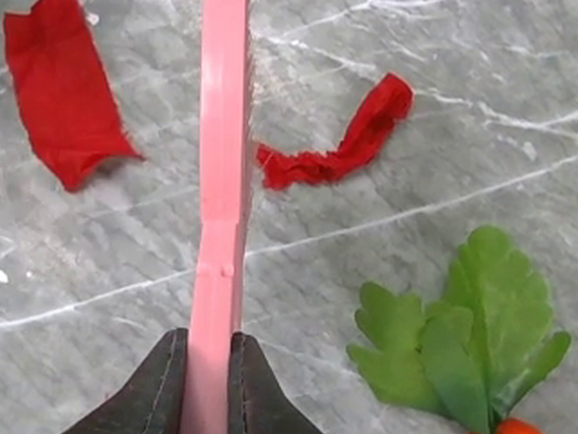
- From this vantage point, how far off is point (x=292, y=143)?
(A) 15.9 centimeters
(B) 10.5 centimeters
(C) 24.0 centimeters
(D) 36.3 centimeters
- D
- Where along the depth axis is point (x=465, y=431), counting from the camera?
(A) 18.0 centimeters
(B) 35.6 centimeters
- B
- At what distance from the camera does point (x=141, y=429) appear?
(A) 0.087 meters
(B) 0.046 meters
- A
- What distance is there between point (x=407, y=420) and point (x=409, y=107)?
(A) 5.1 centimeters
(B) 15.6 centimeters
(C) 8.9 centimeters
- B
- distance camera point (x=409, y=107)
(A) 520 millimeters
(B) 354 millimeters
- B
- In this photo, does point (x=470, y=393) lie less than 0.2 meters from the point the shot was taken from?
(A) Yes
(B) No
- B
